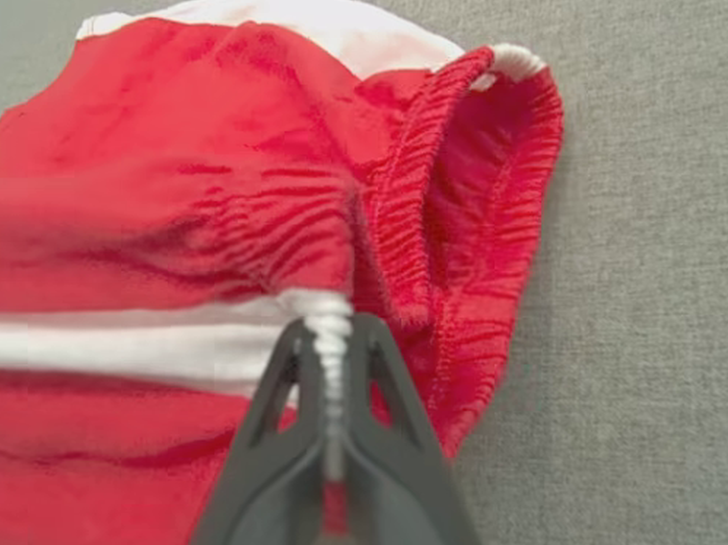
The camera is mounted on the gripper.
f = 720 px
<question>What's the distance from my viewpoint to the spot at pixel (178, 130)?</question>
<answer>The spot at pixel (178, 130) sits about 28.3cm away.</answer>
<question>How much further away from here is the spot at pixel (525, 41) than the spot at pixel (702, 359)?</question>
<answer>7.7cm more distance.</answer>
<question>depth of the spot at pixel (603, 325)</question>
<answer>Maybe 19.8cm.</answer>
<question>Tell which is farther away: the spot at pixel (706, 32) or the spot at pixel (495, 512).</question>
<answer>The farther one is the spot at pixel (706, 32).</answer>
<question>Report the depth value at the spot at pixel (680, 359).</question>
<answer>Its depth is about 18.7cm.</answer>
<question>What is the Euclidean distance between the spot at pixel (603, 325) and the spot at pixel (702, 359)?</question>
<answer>About 2.5cm, straight-line.</answer>
